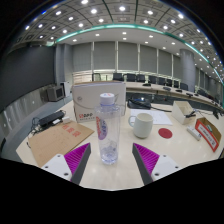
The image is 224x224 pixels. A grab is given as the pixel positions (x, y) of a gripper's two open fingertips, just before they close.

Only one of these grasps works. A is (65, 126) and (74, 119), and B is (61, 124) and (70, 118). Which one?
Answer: B

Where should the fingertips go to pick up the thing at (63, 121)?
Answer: [[61, 122], [70, 119]]

